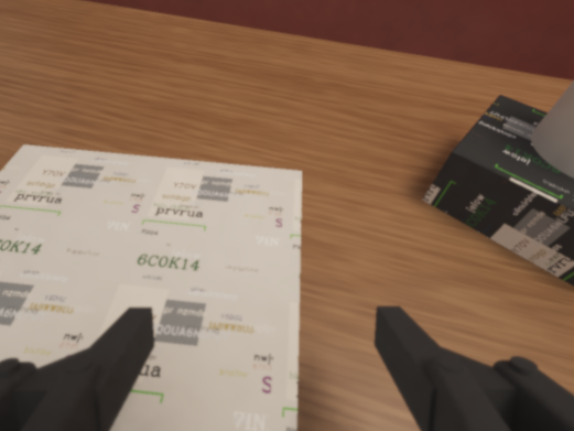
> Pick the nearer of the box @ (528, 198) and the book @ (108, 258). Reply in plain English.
Of the box @ (528, 198) and the book @ (108, 258), the camera is closer to the book.
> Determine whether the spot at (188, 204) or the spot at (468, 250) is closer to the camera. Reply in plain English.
Between the spot at (188, 204) and the spot at (468, 250), the one more in the foreground is the spot at (188, 204).
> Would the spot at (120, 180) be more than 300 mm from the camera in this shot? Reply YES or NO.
NO
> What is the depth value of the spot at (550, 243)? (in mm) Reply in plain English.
Measured from the camera, the spot at (550, 243) is 176 mm away.
